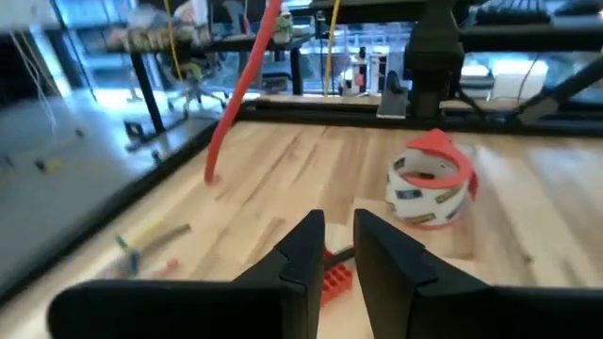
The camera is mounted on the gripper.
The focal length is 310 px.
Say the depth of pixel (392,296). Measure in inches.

2.6 in or so.

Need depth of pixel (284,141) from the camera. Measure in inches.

The camera is 21.0 in from pixel (284,141).

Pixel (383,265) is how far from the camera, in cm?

Around 7.0 cm.

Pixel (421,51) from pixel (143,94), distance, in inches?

Looks like 106.5 in.

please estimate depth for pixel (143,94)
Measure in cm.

I'd say 261.5 cm.

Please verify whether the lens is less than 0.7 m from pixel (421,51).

yes

